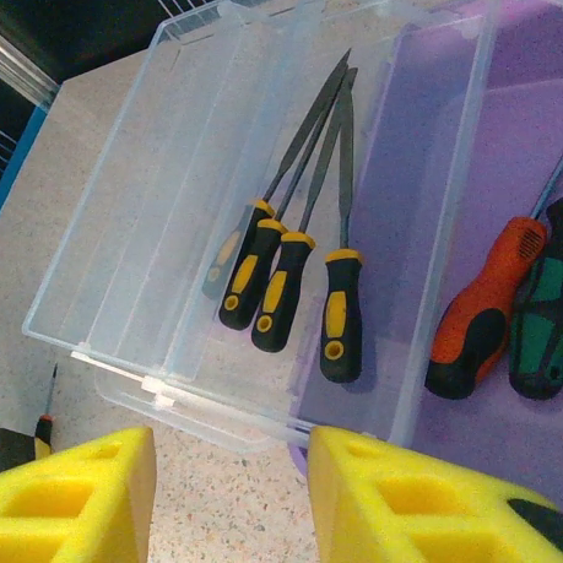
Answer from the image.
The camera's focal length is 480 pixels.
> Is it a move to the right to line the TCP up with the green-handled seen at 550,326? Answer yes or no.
Yes
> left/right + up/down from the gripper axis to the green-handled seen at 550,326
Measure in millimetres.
141 right, 41 down
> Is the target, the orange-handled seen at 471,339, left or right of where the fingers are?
right
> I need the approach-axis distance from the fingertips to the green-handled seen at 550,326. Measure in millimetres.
109
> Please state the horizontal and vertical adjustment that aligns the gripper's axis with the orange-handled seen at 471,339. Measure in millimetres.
115 right, 55 down
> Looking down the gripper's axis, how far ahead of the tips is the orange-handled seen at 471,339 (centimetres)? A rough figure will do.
12
